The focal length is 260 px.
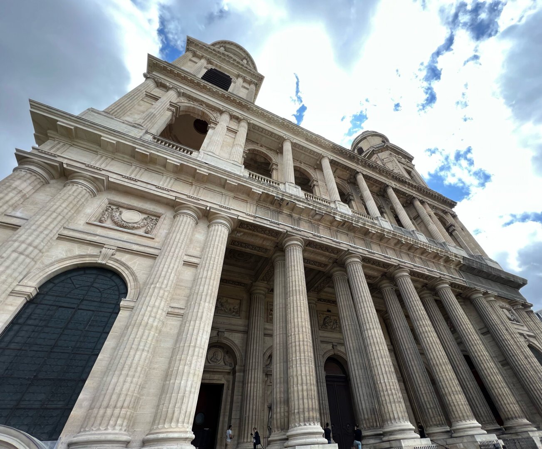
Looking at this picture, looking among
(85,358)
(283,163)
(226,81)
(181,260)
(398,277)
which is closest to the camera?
(85,358)

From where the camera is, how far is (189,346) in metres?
6.65

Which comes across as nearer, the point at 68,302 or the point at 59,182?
the point at 68,302

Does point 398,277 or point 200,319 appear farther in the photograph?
point 398,277

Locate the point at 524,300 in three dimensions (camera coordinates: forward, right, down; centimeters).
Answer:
(1817, 1762, 527)

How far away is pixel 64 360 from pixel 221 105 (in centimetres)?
1434

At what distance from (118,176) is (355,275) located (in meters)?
10.1

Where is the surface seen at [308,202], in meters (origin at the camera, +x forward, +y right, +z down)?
(12.23, 1.77, -1.04)

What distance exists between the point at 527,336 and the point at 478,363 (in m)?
8.05

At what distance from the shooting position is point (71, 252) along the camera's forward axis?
7.34 m

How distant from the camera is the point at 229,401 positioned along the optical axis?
11039 mm

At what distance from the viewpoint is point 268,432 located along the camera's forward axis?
10.2 metres

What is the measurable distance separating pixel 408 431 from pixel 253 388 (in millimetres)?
5662

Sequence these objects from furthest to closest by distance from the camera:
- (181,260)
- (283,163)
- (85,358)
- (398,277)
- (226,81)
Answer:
(226,81)
(283,163)
(398,277)
(181,260)
(85,358)

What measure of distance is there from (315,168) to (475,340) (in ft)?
42.9

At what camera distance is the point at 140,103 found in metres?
13.0

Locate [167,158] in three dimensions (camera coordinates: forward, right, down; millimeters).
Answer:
(9836, -3910, -2494)

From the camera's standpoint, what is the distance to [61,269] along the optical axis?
7.09 metres

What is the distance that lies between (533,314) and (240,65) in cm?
2906

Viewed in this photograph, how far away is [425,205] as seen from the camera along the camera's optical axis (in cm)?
2177

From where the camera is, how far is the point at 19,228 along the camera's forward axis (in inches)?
270

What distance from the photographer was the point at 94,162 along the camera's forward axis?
896cm

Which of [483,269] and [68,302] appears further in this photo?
[483,269]
